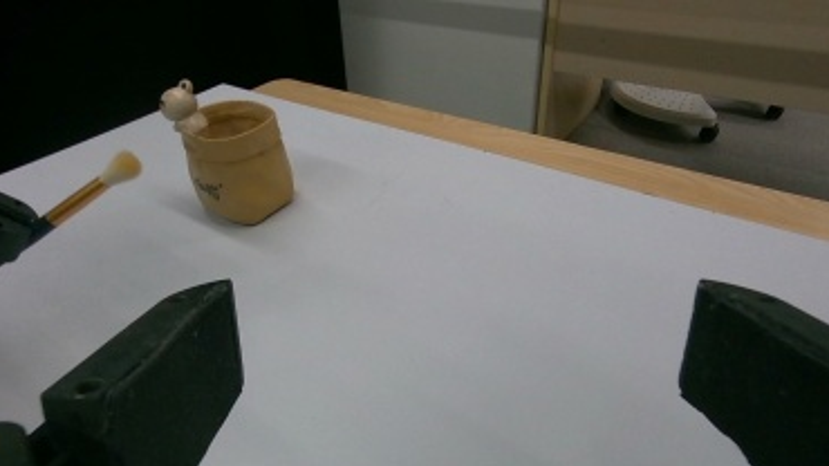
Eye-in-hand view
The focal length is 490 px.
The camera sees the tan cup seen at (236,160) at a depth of 36.1 centimetres.
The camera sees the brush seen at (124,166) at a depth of 22.2 centimetres.
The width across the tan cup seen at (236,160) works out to 7.5 centimetres.
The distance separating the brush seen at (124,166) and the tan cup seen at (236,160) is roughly 14.3 centimetres.
